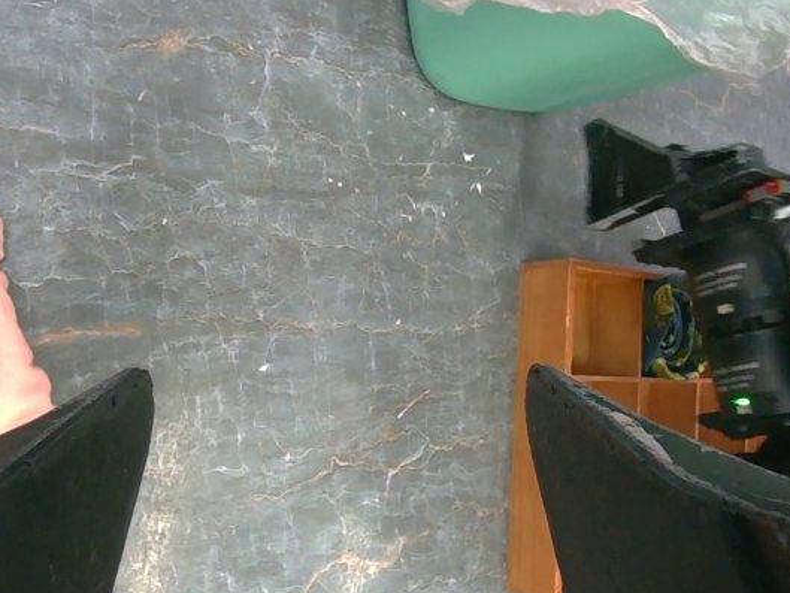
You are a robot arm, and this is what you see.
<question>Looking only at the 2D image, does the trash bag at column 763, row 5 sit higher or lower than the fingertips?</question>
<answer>higher</answer>
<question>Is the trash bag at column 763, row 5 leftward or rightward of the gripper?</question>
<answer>right</answer>
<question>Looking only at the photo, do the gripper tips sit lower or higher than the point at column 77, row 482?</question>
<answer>higher</answer>
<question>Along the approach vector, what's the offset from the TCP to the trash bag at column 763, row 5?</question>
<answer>about 20.3cm</answer>
